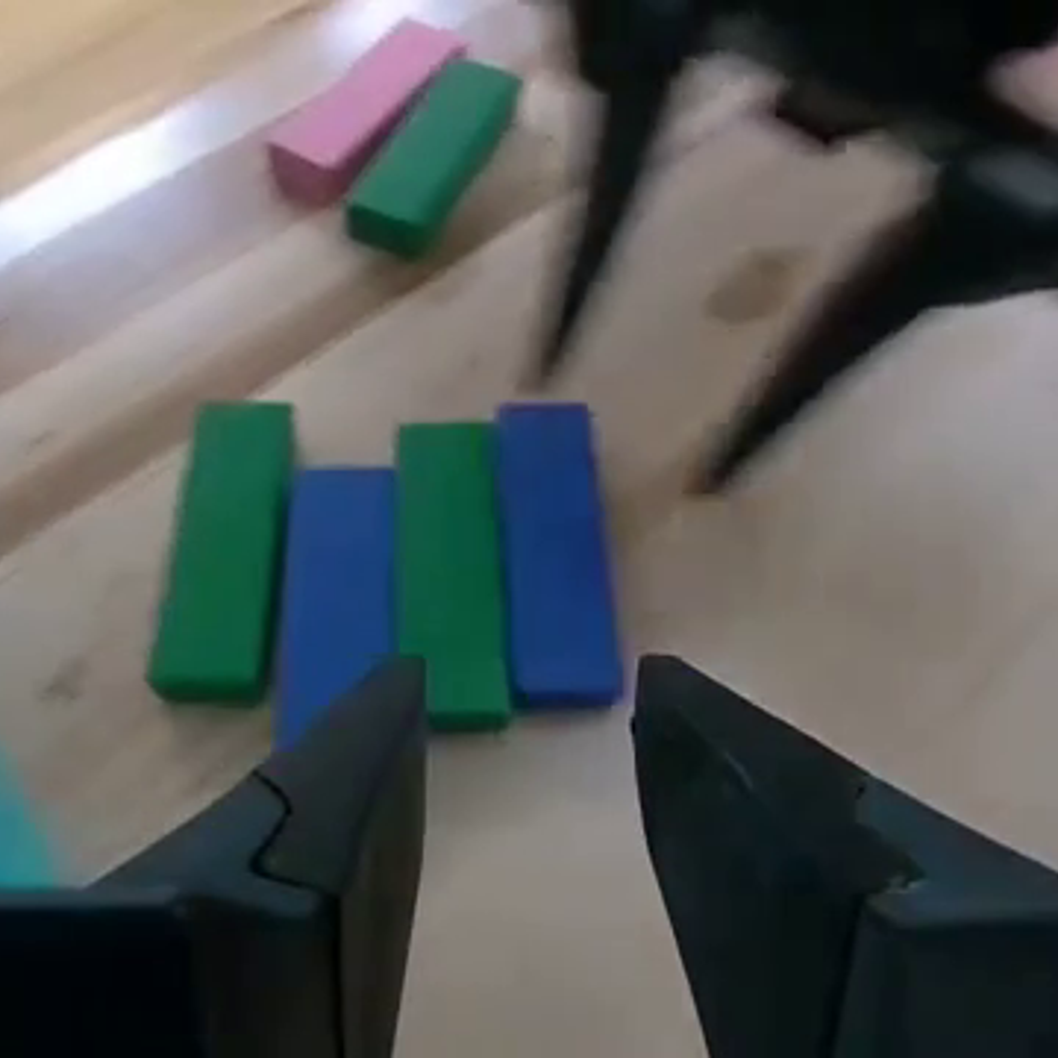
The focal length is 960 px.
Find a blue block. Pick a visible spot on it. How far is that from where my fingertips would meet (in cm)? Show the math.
Where the fingertips would meet: pixel (541, 703), depth ≈ 11.0 cm
Blue block: pixel (559, 598), depth ≈ 21.8 cm
Forward = object depth - fingertip depth = 21.8 - 11.0 = 10.8 cm
Right of the fingertips ≈ 1.4 cm
Down from the fingertips ≈ -0.5 cm
Distance = √(forward² + right² + down²) = √(10.8² + 1.4² + (-0.5)²) = 10.9 cm
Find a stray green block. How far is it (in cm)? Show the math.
Position in the image: (451, 577)
Edge pixels: (397, 581), (500, 574)
Apparent span = √((500 - 397)² + (581 - 574)²) = 103 px
True span ≈ 2.4 cm
Distance = focal length · true span / apparent span = 960 · 2.4 / 103 = 22.4 cm
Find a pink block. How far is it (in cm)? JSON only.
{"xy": [324, 142], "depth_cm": 28.9}
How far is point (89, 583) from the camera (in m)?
0.234
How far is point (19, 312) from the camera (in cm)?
27.5
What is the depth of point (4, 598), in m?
0.232
